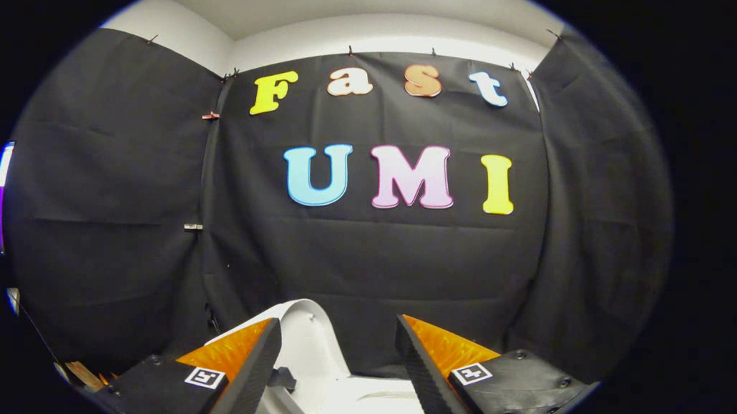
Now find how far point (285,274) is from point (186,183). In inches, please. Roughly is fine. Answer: I get 30 inches.
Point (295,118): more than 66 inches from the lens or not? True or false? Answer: False
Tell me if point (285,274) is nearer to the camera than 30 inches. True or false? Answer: False
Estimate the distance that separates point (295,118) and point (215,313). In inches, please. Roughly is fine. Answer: My estimate is 53 inches.
